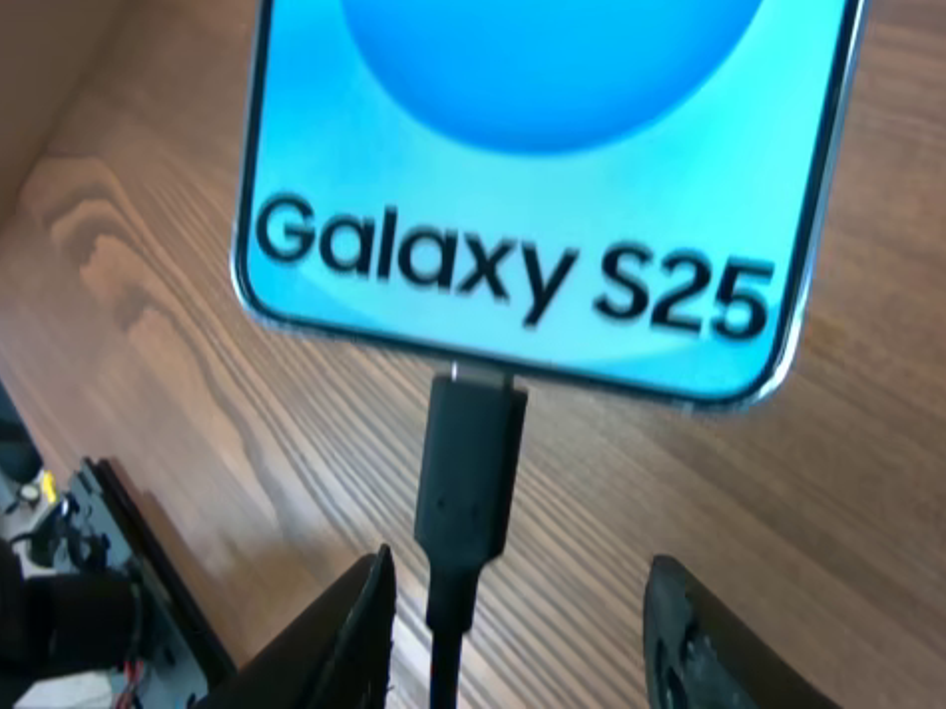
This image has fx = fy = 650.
The phone: does the gripper go up or down in its camera picture to point straight at it?
[A] down
[B] up
B
How far does the phone lie from the point of view of this shot?
[A] 25 mm
[B] 43 mm
[C] 73 mm
[D] 15 mm
C
